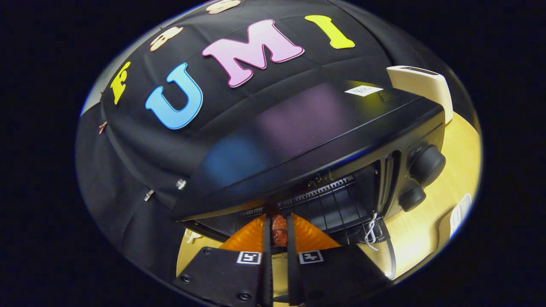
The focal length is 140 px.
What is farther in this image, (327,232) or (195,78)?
(195,78)

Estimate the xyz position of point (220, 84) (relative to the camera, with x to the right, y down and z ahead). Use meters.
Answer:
(-0.224, -0.344, 0.449)

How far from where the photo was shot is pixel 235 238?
0.286 feet

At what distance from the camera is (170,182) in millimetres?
656

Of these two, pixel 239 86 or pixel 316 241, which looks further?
pixel 239 86

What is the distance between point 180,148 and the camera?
0.57 m

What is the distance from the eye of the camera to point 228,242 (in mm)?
81

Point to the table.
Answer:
(431, 221)

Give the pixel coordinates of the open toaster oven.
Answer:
[323,140]

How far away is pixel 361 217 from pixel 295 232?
0.13 metres

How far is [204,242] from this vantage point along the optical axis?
32.5 centimetres

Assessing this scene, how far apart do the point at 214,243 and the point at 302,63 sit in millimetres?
779

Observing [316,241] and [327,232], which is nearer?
[316,241]

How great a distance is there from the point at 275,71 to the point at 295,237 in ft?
1.89

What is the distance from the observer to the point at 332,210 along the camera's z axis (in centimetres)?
21.0

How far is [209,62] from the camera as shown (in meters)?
0.38

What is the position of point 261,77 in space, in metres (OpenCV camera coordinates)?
(-0.058, -0.363, 0.451)

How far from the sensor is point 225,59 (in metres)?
0.38

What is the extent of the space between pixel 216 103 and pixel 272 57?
31.2 cm
